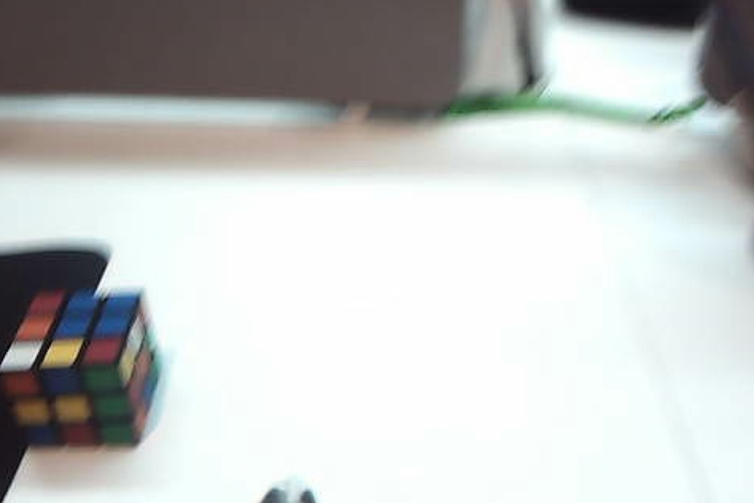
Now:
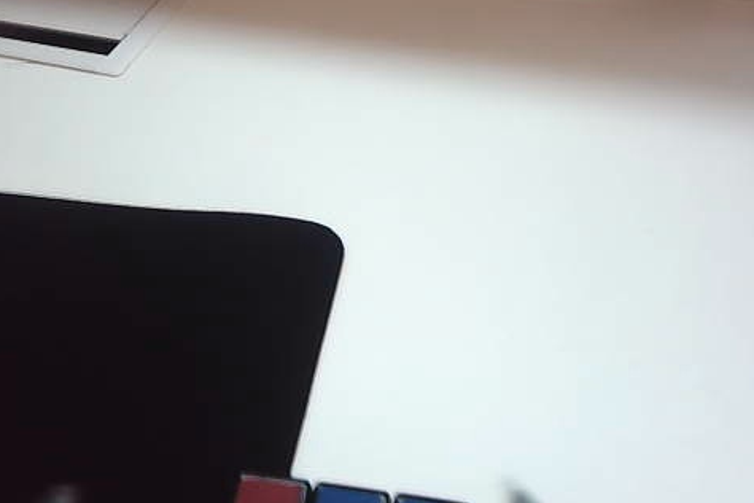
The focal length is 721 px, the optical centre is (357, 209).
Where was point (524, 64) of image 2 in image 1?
[229, 168]
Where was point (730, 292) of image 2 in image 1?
[318, 255]
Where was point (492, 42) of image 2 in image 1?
[212, 159]
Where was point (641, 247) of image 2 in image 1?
[277, 242]
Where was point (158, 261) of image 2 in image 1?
out of view
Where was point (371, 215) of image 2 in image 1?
[127, 244]
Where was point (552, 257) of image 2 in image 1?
[228, 251]
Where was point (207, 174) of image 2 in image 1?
[25, 235]
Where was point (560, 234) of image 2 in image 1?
[235, 241]
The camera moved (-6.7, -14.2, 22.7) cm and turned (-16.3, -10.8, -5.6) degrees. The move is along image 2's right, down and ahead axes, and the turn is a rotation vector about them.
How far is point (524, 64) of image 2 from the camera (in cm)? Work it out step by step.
Same point in image 1: (229, 168)
Lens distortion: small
With the camera's turn undone = (229, 168) rotated by (16.3, 10.8, 5.6) degrees = (379, -51)
Parallax in x = 379 - 524 = -145 px
Pixels from centre = 379 - 357 = 22 px
Depth = (focal length * move right - pixels from centre * move ahead) / parallax = (721 * (-6.7) - 22 * 22.7) / (-145) = (-4830.7 - 499.4) / (-145) = -5330.1 / (-145) = 36.8 cm
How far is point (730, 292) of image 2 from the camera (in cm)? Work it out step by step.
Same point in image 1: (318, 255)
Lens distortion: small
With the camera's turn undone = (318, 255) rotated by (16.3, 10.8, 5.6) degrees = (462, 49)
Parallax in x = 462 - 730 = -268 px
Pixels from centre = 462 - 357 = 105 px
Depth = (focal length * move right - pixels from centre * move ahead) / parallax = (721 * (-6.7) - 105 * 22.7) / (-268) = (-4830.7 - 2383.5) / (-268) = -7214.2 / (-268) = 26.9 cm
